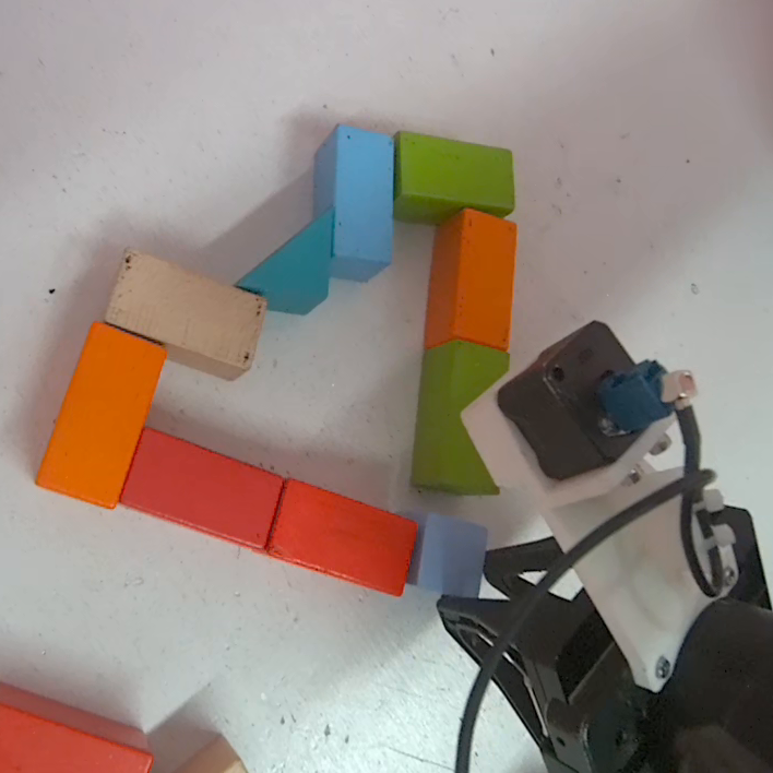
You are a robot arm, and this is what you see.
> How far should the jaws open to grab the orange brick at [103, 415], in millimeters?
31 millimeters
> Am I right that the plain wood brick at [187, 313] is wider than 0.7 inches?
Yes
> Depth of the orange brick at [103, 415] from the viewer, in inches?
10.5 inches
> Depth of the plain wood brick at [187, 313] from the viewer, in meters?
0.285 meters
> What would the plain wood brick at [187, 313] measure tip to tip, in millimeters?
59 millimeters
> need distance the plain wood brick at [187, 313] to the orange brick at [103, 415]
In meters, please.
0.048 meters
